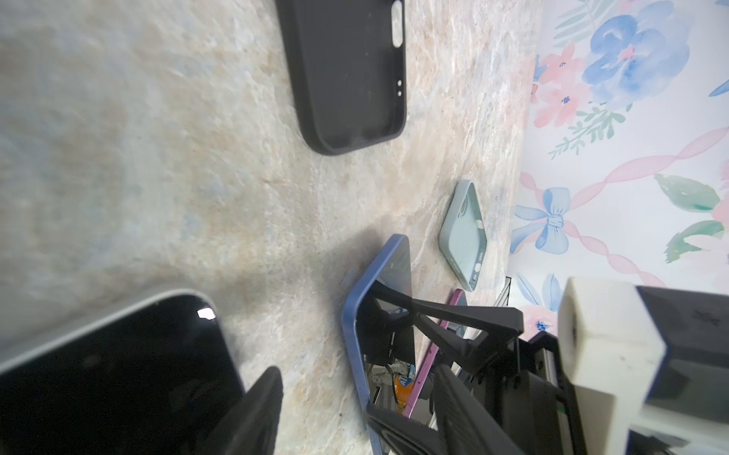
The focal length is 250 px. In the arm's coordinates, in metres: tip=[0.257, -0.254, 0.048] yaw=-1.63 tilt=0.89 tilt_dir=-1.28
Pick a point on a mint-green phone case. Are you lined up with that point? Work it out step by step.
Mint-green phone case: at (465, 236)
Spot straight below the gripper: (291, 338)
Offset right in the image ≈ 0.246 m
Offset up in the image ≈ 0.006 m
Image right, in the arm's axes = (cos(yaw), sin(yaw)) = (cos(-1.63), sin(-1.63)) = (-0.059, -0.998)
Image up, in the arm's axes = (-sin(yaw), cos(yaw)) = (0.998, -0.059)
Move = offset right · image right + offset up · image up = 0.246 · (-0.059, -0.998) + 0.006 · (0.998, -0.059) = (-0.009, -0.246) m
New position = tip + move = (0.257, -0.254) + (-0.009, -0.246) = (0.248, -0.500) m
Length of the move = √((-0.009)² + (-0.246)²) = 0.246 m
Lined up (within 0.02 m)? 0.246 ≥ 0.02, so no
